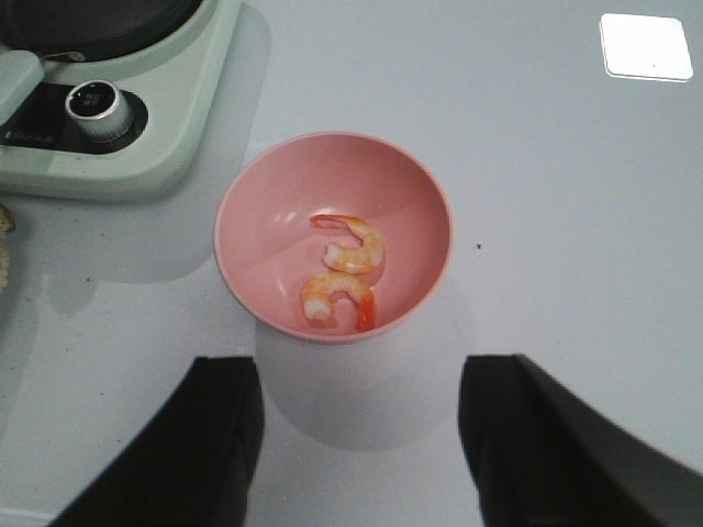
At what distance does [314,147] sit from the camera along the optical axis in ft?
1.107

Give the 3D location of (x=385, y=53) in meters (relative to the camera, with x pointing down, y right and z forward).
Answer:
(-0.163, 0.030, 0.449)

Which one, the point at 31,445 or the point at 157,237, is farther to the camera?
the point at 157,237

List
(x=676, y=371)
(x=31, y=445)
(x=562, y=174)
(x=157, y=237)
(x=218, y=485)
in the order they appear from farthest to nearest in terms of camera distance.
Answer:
(x=562, y=174), (x=157, y=237), (x=676, y=371), (x=31, y=445), (x=218, y=485)

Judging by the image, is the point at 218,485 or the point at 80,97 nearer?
the point at 218,485

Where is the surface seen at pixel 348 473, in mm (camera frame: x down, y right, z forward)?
(125, 0, 305)

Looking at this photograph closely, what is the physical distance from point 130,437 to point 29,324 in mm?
100

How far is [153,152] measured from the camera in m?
0.327

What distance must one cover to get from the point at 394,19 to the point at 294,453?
0.359 metres

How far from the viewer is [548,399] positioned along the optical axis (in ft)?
0.302

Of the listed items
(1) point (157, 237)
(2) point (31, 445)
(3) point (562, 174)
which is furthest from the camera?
(3) point (562, 174)

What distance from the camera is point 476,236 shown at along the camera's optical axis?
0.371m

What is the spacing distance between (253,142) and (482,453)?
34.5cm

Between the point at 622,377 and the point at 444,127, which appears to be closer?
the point at 622,377

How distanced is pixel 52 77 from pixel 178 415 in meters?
0.335

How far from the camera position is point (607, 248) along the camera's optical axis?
0.367 m

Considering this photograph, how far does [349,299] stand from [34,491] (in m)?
0.204

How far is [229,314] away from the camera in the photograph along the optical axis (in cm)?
34.7

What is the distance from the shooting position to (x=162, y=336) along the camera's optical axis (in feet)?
1.112

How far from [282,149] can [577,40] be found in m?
0.287

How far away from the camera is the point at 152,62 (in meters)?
0.357

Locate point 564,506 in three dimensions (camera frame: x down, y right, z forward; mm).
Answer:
(35, 30, 76)

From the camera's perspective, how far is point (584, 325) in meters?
0.342
